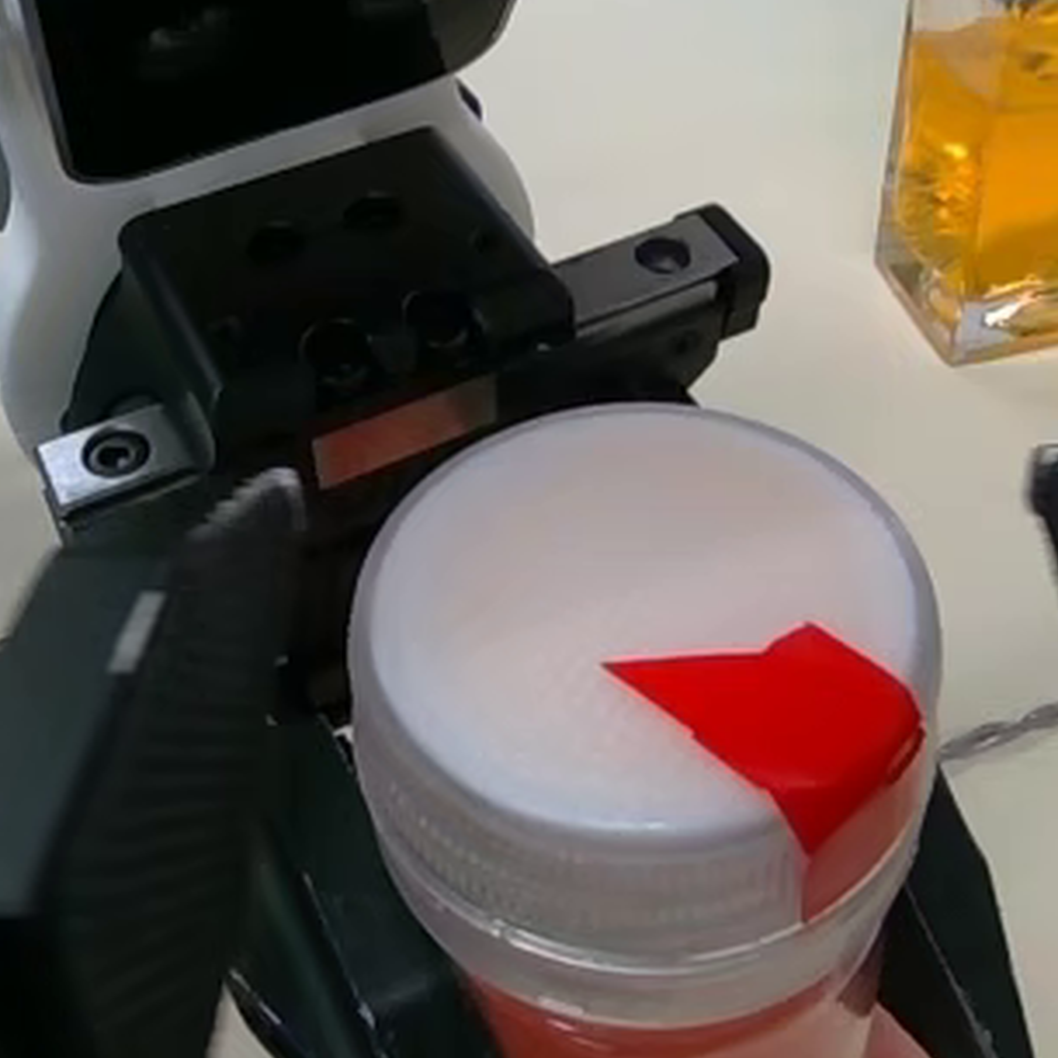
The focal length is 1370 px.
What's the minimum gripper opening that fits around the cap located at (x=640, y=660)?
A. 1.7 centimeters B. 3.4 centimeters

B

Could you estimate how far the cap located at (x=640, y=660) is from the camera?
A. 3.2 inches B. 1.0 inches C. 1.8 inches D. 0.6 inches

A

